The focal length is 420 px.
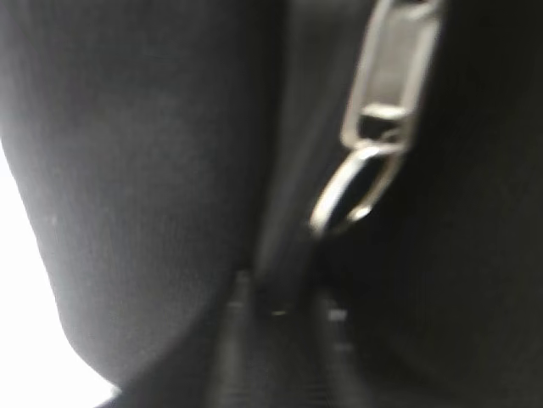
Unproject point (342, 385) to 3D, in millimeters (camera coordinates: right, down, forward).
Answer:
(11, 31, 67)

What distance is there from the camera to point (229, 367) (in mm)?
72

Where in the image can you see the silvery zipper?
[386,93]

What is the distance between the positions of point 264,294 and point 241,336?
0.063ft

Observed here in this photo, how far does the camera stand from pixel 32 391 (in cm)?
14.1

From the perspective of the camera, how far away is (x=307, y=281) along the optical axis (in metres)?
0.106

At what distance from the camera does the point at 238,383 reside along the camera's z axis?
0.067m

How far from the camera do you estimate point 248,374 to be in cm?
7.1

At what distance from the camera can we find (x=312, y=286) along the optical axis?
0.104 meters

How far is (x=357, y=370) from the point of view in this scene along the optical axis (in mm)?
71

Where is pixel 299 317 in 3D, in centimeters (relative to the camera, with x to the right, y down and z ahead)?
(0.6, 2.8, 9.3)

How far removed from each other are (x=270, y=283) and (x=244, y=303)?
12 millimetres

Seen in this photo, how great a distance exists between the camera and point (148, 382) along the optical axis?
6.8cm
